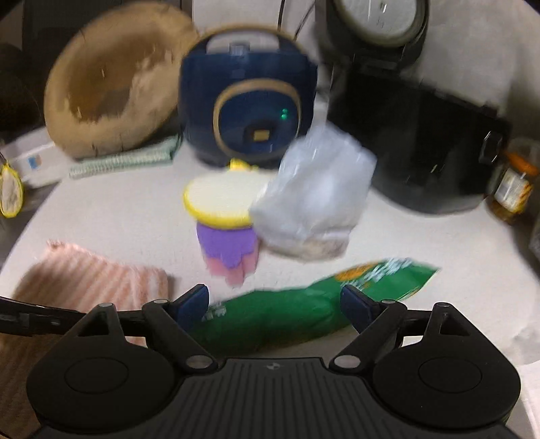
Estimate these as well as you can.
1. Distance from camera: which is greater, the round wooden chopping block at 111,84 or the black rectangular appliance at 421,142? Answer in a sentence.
I'd go with the round wooden chopping block.
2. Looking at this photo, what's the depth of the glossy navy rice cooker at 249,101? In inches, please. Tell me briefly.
Approximately 11.1 inches.
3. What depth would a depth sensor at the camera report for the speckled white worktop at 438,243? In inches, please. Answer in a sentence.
That's 10.5 inches.
